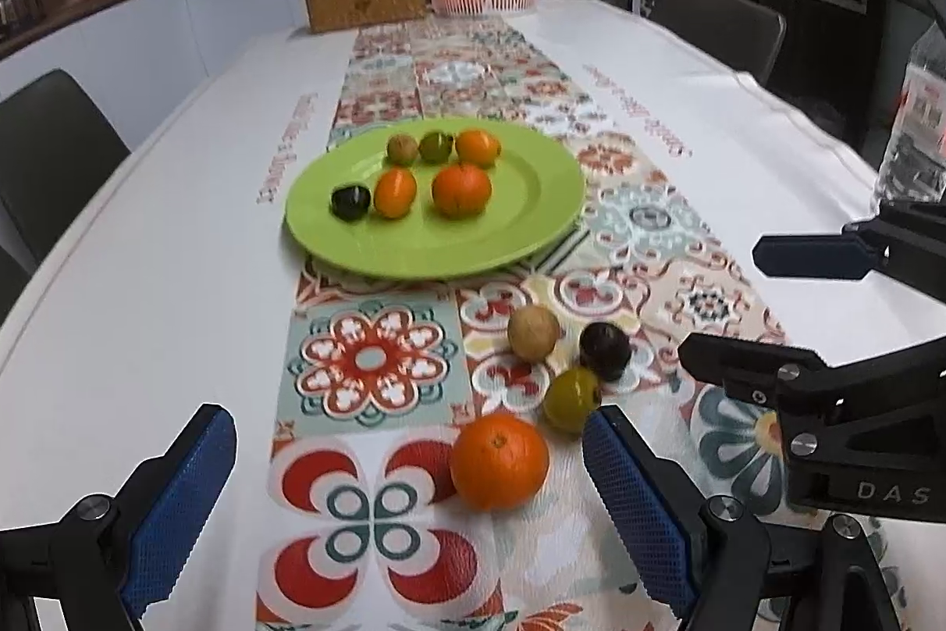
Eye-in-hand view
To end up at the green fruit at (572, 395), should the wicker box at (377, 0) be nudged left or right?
right
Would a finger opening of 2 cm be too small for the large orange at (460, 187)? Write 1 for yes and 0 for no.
1
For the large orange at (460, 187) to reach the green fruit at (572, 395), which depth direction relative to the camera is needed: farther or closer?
closer
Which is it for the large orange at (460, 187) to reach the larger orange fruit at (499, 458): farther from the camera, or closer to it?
closer
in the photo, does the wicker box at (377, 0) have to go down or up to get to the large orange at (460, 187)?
down
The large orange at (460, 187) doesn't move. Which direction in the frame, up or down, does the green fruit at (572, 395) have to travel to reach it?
up
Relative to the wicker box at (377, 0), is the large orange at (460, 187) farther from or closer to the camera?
closer
